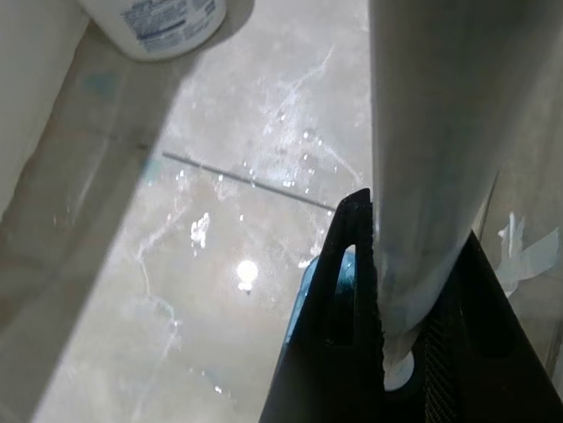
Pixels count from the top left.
[request] Looking at this photo, what's the depth of the white bottle @ 160,8? (in cm) Round it.
[reply] 34 cm
[request] Can you measure point 257,124 to the white bottle @ 160,8? (in cm) Round it.
[reply] 11 cm
[request] How much distance lies between point 171,95 and point 195,89, point to point? (in cm) Round it.
[reply] 2 cm
